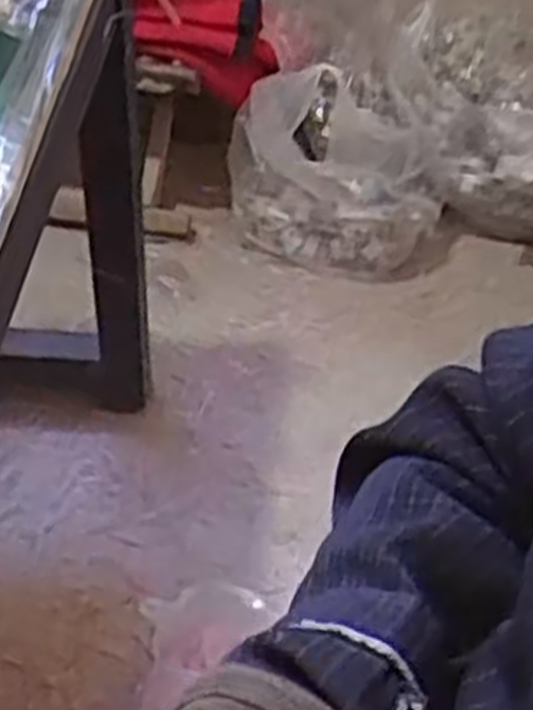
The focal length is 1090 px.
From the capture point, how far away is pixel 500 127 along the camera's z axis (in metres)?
1.463

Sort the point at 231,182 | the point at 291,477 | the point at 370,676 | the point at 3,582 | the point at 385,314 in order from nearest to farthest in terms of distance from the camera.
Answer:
the point at 370,676, the point at 3,582, the point at 291,477, the point at 385,314, the point at 231,182

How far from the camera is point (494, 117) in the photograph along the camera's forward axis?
4.794 feet

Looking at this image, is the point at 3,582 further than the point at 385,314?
No

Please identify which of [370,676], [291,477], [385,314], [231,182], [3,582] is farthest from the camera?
[231,182]

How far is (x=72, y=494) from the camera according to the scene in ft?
4.106

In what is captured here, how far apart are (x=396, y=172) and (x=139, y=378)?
411mm

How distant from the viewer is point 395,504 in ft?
1.138

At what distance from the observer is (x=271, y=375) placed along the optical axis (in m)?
1.413

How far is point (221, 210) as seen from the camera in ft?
5.670

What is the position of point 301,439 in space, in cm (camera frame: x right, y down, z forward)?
(4.3, 10.4, 133.0)

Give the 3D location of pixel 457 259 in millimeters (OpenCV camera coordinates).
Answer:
(269, -133, 1552)

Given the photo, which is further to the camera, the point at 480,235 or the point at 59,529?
the point at 480,235

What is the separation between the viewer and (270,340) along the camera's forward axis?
4.806 ft

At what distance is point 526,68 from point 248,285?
46.5cm

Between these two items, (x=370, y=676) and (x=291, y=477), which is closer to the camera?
(x=370, y=676)

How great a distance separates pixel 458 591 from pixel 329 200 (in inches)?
48.35

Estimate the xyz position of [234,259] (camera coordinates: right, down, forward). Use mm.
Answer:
(-47, -138, 1619)

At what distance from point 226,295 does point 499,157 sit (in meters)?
0.410

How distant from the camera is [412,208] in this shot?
1.532m

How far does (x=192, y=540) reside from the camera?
3.946ft

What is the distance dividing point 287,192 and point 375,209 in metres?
0.126

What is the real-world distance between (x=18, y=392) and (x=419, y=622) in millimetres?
1079
